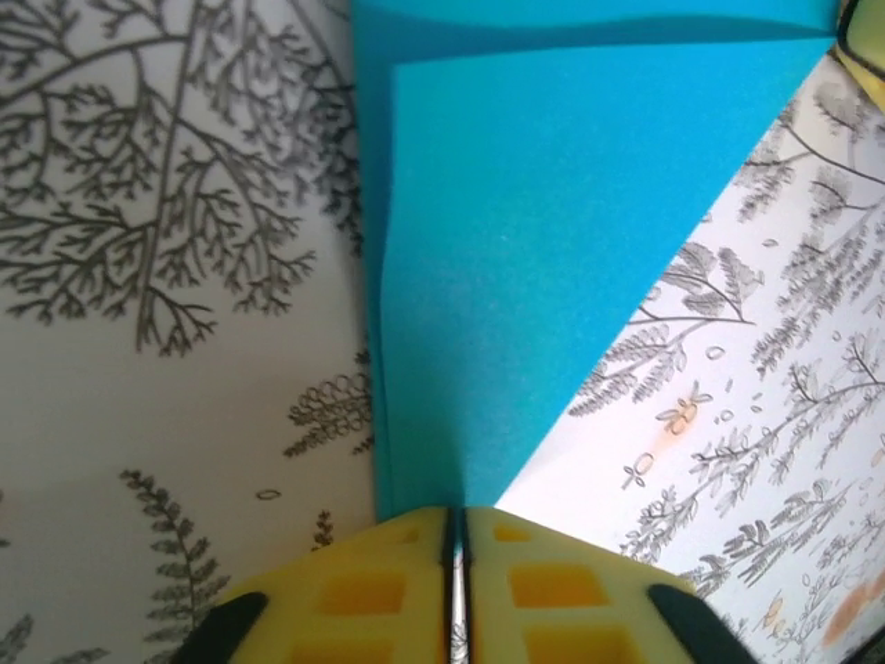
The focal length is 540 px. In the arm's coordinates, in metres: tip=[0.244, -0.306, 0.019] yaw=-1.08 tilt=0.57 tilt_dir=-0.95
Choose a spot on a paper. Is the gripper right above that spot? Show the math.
Paper: at (553, 237)
Going straight down, the gripper lands at: (445, 517)
Offset right in the image ≈ 0.020 m
Offset up in the image ≈ 0.048 m
Image right, in the arm's axes = (cos(yaw), sin(yaw)) = (cos(-1.08), sin(-1.08)) = (0.471, -0.882)
Image up, in the arm's axes = (-sin(yaw), cos(yaw)) = (0.882, 0.471)
Move = offset right · image right + offset up · image up = 0.020 · (0.471, -0.882) + 0.048 · (0.882, 0.471) = (0.052, 0.005) m
Target = tip + move = (0.244, -0.306) + (0.052, 0.005) = (0.296, -0.301) m
Distance to move = √(0.052² + 0.005²) = 0.052 m
Lined up (within 0.02 m)? 0.052 ≥ 0.02, so no
